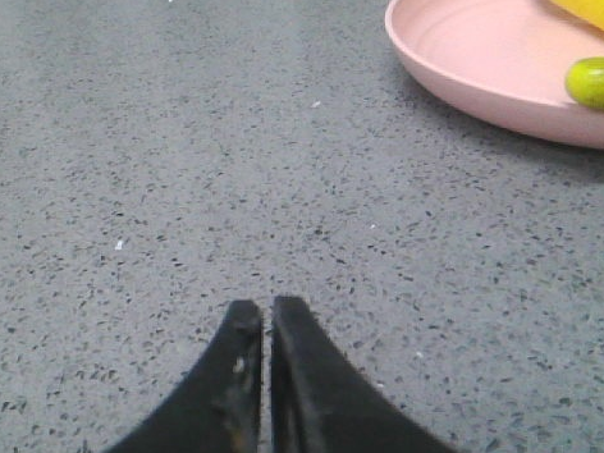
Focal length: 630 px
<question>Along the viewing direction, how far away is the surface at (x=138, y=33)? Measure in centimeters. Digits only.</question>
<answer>38.3</answer>
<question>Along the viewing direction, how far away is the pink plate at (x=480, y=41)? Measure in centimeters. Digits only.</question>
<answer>32.7</answer>
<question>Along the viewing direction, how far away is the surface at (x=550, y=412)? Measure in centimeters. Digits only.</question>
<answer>15.7</answer>
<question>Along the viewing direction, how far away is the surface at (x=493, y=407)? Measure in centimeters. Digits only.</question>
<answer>15.8</answer>
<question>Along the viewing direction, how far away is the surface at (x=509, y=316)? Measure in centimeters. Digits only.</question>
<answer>18.2</answer>
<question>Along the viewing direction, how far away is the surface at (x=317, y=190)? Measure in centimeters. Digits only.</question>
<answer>23.6</answer>
